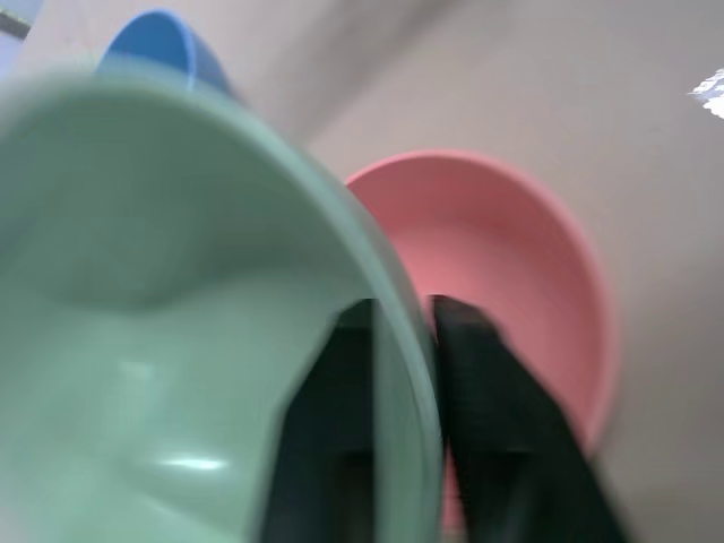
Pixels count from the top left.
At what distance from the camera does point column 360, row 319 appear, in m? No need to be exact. It's 0.07 m away.
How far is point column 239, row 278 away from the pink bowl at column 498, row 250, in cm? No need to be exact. I get 11 cm.
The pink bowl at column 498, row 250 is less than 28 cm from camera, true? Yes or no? yes
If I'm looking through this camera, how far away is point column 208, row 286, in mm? 131 mm, roughly.
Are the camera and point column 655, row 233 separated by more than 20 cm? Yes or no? no
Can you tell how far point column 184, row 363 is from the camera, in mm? That's 140 mm.
